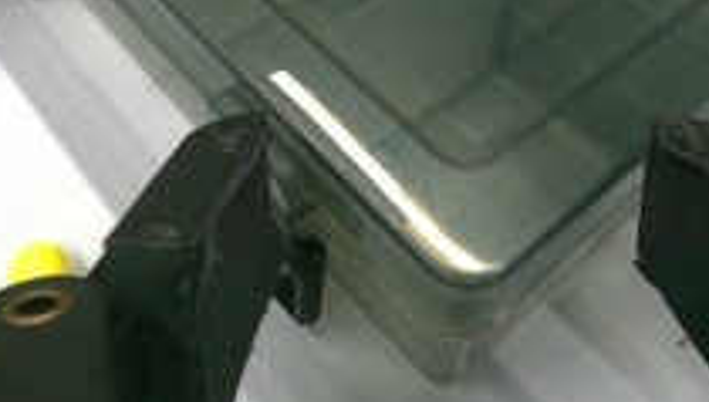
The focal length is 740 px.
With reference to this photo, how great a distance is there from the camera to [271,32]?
0.120 m

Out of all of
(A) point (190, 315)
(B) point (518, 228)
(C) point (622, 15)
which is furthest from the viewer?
(C) point (622, 15)

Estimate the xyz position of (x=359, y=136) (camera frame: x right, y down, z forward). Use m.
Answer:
(0.001, -0.010, 0.108)

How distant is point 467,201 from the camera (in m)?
0.102

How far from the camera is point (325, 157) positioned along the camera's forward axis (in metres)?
0.107

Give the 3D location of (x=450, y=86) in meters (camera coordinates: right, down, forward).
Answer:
(0.015, -0.018, 0.114)

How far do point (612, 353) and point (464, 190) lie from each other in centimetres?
5.5

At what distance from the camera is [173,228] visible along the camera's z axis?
7.1cm

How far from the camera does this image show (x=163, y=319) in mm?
69

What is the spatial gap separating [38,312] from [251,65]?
5.9 centimetres

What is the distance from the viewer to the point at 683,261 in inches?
3.41

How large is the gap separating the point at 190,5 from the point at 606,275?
9.4 cm

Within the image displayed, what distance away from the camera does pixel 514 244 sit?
0.099 meters

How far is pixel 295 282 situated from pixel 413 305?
0.027 m

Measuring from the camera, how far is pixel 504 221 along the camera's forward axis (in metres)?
0.101

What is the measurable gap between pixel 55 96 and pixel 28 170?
0.021 m

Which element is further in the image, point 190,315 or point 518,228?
point 518,228

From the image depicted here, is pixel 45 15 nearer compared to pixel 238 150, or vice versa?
pixel 238 150

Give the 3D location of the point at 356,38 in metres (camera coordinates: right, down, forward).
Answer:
(0.000, -0.027, 0.120)

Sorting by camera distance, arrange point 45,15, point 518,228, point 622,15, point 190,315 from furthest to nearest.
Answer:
point 45,15 → point 622,15 → point 518,228 → point 190,315

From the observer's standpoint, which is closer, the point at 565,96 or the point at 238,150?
the point at 238,150

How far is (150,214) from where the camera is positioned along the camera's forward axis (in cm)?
7.3

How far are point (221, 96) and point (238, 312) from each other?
0.180ft
